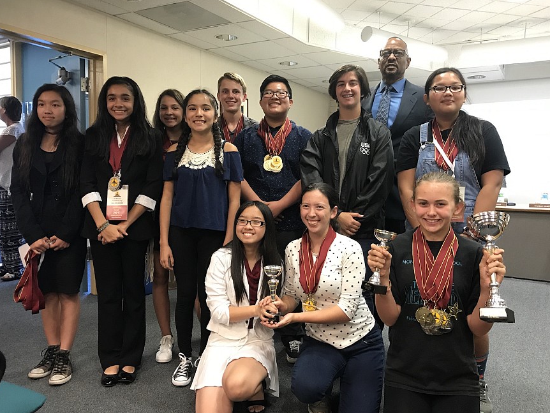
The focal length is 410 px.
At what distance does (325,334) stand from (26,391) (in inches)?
52.8

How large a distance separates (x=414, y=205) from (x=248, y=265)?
0.97 meters

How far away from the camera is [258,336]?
2.25 m

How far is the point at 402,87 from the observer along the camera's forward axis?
2.91m

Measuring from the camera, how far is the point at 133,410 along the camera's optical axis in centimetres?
227

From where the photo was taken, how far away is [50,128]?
8.69 feet

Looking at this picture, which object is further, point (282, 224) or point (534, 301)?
point (534, 301)

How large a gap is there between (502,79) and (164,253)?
8387mm

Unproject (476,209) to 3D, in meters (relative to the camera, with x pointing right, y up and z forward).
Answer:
(1.08, -0.02, 2.21)

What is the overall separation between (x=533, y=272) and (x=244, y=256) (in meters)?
5.05

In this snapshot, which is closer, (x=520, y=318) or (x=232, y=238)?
(x=232, y=238)

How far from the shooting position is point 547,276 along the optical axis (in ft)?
18.4

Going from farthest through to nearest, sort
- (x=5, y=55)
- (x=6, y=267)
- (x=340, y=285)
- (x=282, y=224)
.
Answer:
1. (x=5, y=55)
2. (x=6, y=267)
3. (x=282, y=224)
4. (x=340, y=285)

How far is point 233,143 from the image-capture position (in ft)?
9.54

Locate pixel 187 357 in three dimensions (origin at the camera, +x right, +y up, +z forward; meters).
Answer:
(-0.55, -0.96, 2.63)

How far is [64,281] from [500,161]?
8.80 ft

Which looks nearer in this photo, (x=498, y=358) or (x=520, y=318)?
(x=498, y=358)

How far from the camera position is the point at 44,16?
156 inches

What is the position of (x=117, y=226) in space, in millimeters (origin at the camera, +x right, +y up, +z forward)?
(-950, -119, 2506)

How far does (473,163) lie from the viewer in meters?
2.22

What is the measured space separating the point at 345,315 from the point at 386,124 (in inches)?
57.0

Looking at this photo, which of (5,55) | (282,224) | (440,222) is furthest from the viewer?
(5,55)

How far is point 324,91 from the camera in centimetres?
942
